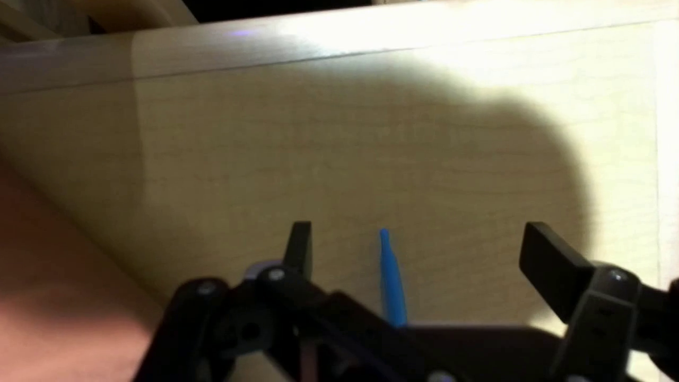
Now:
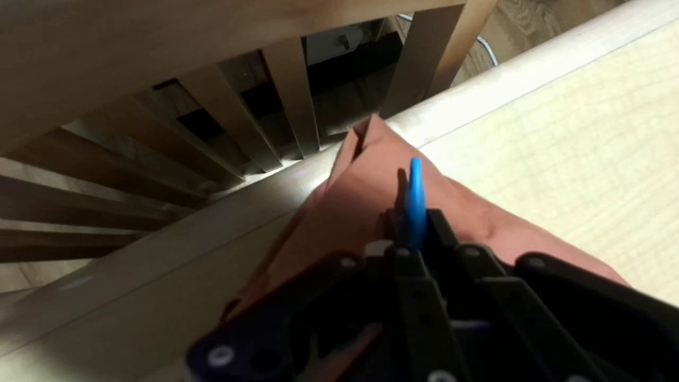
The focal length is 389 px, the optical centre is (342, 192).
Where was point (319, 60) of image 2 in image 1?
out of view
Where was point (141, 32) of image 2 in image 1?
out of view
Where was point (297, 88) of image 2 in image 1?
out of view
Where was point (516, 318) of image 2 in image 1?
on the gripper
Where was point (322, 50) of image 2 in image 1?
out of view
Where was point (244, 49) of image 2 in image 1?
out of view
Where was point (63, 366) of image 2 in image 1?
out of view
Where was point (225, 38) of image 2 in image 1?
out of view
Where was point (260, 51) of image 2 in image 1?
out of view
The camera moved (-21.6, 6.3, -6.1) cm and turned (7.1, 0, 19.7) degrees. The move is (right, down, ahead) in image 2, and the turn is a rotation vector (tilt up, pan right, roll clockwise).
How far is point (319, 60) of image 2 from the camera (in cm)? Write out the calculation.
In image 1: out of view, so can't triangulate
Depth by eye ≈ 93.0 cm
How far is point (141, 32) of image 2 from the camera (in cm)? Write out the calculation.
In image 1: out of view, so can't triangulate
Depth by eye ≈ 14.9 cm
